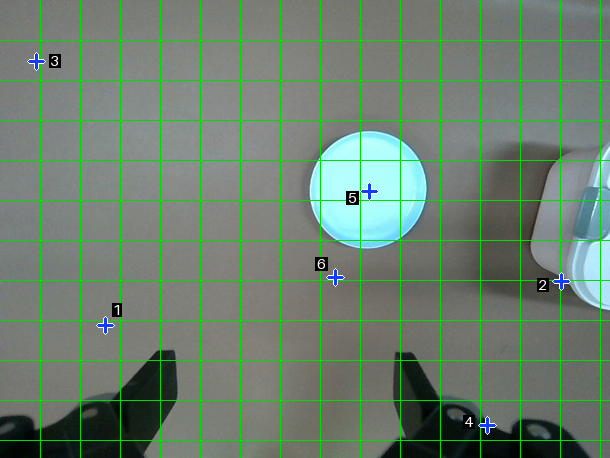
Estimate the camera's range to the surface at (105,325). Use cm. 64.1
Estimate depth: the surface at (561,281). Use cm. 62.9
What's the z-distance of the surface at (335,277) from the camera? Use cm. 62.8
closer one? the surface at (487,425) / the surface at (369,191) surface at (487,425)
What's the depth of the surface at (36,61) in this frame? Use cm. 57.8
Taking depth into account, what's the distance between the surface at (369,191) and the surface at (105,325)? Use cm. 51.1
